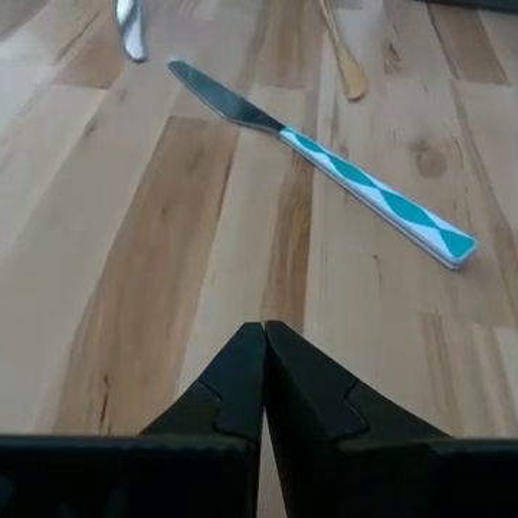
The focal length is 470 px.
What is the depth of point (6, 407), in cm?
16.1
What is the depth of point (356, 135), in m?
0.28
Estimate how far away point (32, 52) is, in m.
0.32
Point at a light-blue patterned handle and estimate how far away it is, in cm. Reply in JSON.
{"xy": [428, 229], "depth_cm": 21.5}
